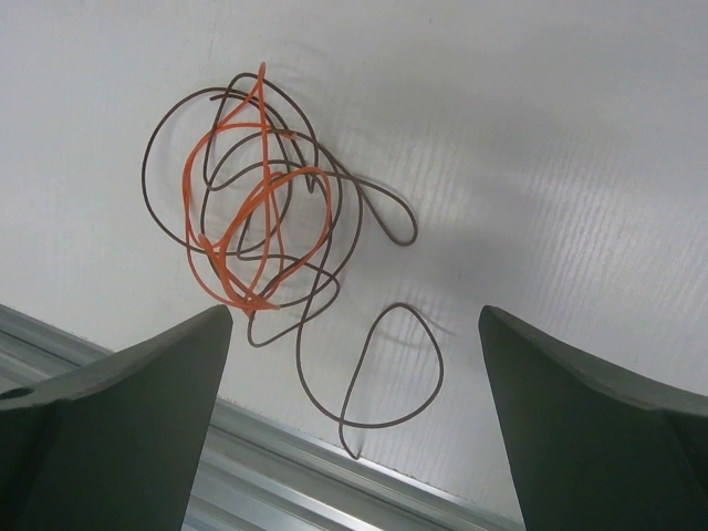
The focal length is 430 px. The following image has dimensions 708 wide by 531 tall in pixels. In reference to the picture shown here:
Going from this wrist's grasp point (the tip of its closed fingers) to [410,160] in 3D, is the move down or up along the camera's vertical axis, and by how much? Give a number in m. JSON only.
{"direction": "up", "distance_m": 0.072}

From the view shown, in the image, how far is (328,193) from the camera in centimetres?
22.4

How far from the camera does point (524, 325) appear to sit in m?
0.123

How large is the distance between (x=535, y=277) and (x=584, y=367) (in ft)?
0.395

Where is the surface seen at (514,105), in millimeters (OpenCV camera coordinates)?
(73, -75, 195)

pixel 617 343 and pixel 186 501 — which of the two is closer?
pixel 186 501

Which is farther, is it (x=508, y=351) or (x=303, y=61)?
(x=303, y=61)

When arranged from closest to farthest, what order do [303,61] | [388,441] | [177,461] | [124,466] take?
[124,466]
[177,461]
[303,61]
[388,441]

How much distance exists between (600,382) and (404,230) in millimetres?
144

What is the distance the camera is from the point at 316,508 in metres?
0.263

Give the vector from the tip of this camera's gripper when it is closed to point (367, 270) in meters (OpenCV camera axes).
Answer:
(0.008, -0.018, 0.079)

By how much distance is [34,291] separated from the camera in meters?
0.300

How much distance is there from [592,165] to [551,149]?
0.74 inches

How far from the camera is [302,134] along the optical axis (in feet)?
0.738

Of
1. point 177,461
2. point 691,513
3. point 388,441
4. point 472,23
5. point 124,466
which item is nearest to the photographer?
point 691,513

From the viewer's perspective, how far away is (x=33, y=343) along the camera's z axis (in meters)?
0.310

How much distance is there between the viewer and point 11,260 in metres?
0.300

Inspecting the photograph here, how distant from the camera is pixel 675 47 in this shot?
17.4 centimetres

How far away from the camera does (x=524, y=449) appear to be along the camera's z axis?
4.39 inches

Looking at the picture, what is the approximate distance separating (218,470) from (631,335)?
0.832 feet

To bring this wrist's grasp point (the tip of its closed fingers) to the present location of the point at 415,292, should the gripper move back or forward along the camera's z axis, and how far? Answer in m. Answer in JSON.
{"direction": "forward", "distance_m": 0.074}

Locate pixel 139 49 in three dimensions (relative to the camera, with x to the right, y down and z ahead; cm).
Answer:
(-12.3, -12.7, 24.4)

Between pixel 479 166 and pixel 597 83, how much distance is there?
0.059 meters

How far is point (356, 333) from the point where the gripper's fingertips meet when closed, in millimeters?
89

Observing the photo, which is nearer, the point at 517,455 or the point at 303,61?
the point at 517,455

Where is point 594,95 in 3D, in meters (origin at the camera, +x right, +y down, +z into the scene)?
(0.104, -0.076, 0.185)
